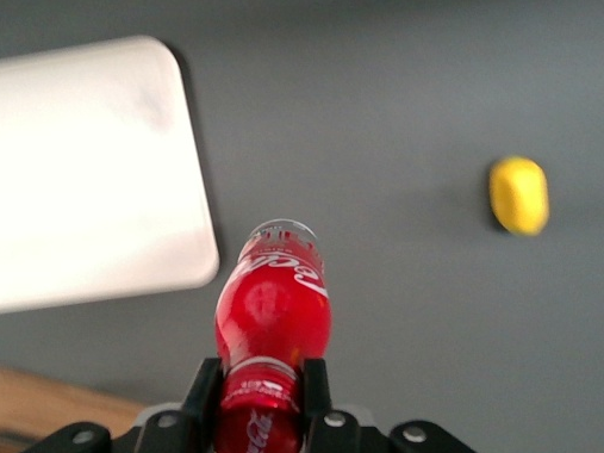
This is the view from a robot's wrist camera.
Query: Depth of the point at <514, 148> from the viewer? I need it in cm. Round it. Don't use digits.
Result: Fifty centimetres.
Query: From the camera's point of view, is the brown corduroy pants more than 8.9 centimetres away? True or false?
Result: Not in view.
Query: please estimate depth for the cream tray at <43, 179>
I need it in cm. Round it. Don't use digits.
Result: Fifty centimetres.
